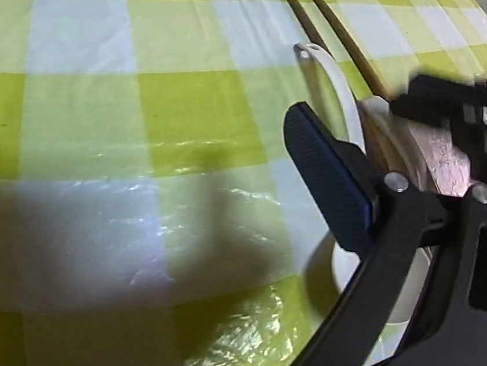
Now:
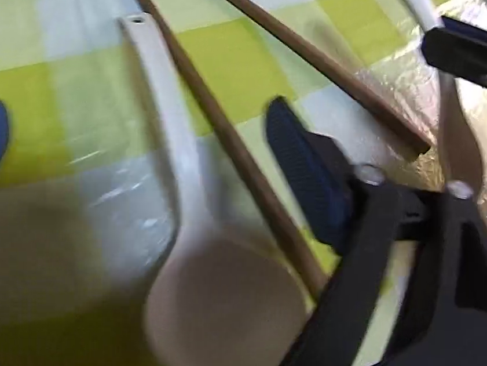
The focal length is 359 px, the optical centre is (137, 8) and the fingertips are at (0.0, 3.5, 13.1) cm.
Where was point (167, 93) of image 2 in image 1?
[349, 112]
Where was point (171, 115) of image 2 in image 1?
[353, 131]
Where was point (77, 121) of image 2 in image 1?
[266, 122]
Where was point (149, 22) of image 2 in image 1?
[324, 52]
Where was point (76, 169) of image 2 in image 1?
[268, 160]
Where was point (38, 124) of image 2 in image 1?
[234, 120]
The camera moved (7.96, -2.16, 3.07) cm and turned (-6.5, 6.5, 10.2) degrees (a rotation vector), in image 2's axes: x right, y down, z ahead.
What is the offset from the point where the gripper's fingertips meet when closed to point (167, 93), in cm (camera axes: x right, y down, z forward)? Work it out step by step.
In image 1: (349, 112)
Lens distortion: too large to triangulate
Depth by eye ≈ 14.0 cm
Right of the camera = (x - centre x) * depth / focal length = (167 - 137) * 14.0 / 359 = 1.2 cm
Down from the camera = (y - centre y) * depth / focal length = (93 - 8) * 14.0 / 359 = 3.3 cm
From the fingertips = (right, down, depth) - fingertips = (1.2, 3.3, 14.0) - (0.0, 3.5, 13.1) = (1.2, -0.2, 0.9) cm
Would closing now pinch that exact spot? maybe
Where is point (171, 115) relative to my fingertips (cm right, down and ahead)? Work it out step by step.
In image 1: (353, 131)
Lens distortion: too large to triangulate
Depth by eye ≈ 13.4 cm
Right of the camera = (x - centre x) * depth / focal length = (171 - 137) * 13.4 / 359 = 1.3 cm
Down from the camera = (y - centre y) * depth / focal length = (115 - 8) * 13.4 / 359 = 4.0 cm
From the fingertips = (right, down, depth) - fingertips = (1.3, 4.0, 13.4) - (0.0, 3.5, 13.1) = (1.3, 0.5, 0.3) cm
Would closing now pinch that exact spot? yes
